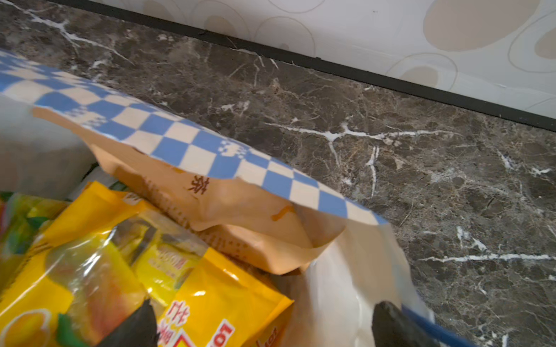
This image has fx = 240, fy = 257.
distance from camera to the spot at pixel (368,111)?
A: 372 mm
B: 783 mm
Answer: A
what is the distance from camera to the spot at pixel (333,152) minus the distance to the spot at pixel (79,105)
A: 259 mm
B: 670 mm
C: 417 mm
Answer: A
If I'm looking through this camera, how far away is the spot at pixel (144,146)?
A: 92 mm
B: 57 mm
C: 148 mm
D: 35 mm
Answer: A
For the spot at pixel (449,75) and the spot at pixel (115,226), whose distance to the camera is larger?
A: the spot at pixel (115,226)
B: the spot at pixel (449,75)
Answer: B
